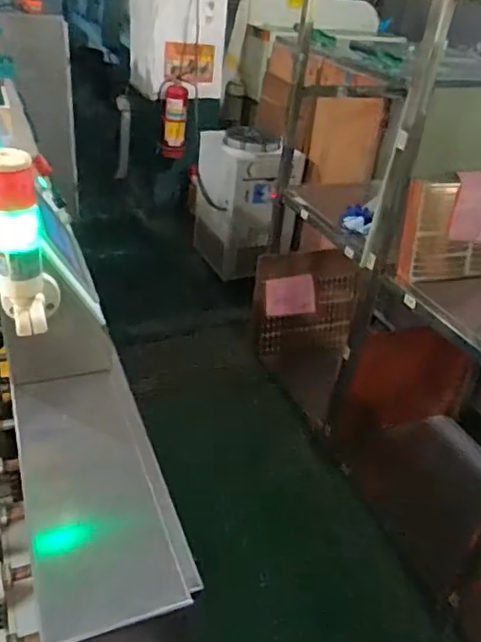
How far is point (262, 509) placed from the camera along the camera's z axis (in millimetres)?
1854

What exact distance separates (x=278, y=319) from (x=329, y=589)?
1.10m

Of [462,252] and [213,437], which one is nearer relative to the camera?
[462,252]

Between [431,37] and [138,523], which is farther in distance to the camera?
[431,37]

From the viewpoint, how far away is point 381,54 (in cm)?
232.6

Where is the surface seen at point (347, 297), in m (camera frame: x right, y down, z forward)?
(0.484, -0.104, 2.570)

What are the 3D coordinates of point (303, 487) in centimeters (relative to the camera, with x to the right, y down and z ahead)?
(20.8, 55.4, 186.8)

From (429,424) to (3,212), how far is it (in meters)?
2.06

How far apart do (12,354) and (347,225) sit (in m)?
1.34

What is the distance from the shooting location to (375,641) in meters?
1.56

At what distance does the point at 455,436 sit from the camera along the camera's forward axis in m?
2.25

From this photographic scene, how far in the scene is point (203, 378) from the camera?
8.926ft

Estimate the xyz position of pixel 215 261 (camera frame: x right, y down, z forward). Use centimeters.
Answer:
(-13.0, -30.9, 295.0)

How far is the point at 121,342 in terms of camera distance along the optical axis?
279.2cm

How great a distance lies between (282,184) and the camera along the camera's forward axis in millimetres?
2130

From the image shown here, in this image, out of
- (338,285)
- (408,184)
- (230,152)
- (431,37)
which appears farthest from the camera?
(230,152)

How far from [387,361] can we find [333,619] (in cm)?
96.0

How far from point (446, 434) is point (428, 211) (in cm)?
99.7

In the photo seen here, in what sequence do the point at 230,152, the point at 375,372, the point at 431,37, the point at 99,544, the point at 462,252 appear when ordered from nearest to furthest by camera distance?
1. the point at 99,544
2. the point at 431,37
3. the point at 462,252
4. the point at 375,372
5. the point at 230,152

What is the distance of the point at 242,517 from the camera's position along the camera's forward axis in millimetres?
1855

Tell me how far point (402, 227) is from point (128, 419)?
3.627 ft

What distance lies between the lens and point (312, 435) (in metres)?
2.13

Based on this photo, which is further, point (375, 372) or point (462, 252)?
point (375, 372)
